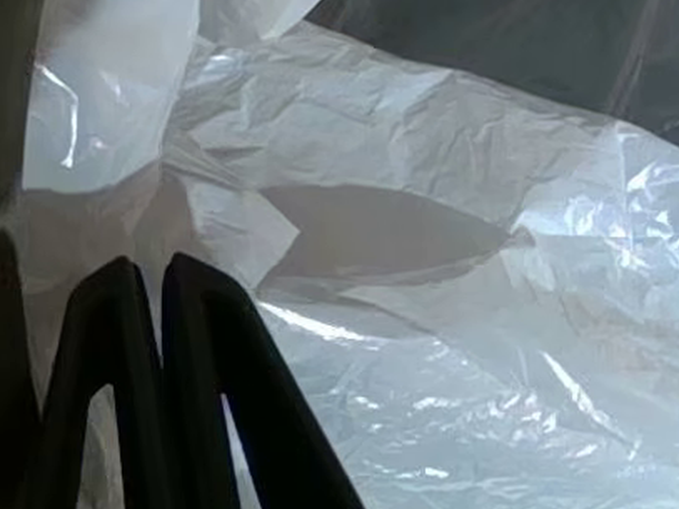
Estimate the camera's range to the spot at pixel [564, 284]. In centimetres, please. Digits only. 16.7
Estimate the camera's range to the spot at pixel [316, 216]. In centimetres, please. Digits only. 15.9
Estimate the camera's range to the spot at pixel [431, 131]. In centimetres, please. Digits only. 17.2
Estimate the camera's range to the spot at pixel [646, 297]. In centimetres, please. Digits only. 17.2
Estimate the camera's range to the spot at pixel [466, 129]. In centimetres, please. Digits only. 17.3
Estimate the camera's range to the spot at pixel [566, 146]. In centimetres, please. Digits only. 17.5
